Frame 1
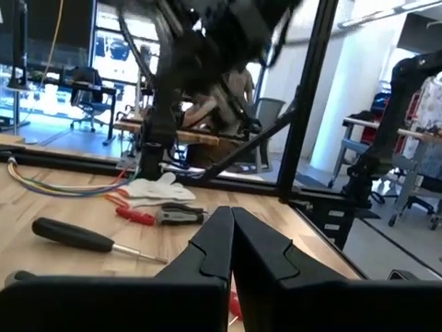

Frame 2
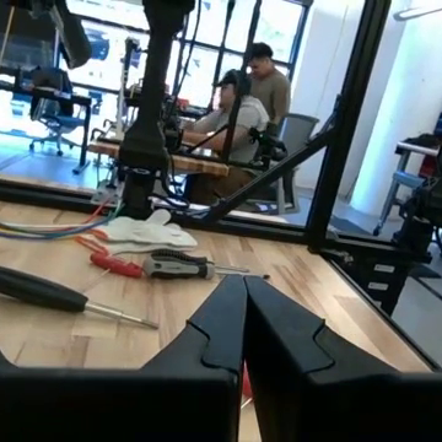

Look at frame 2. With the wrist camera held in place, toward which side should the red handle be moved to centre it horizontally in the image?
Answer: right
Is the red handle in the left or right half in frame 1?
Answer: left
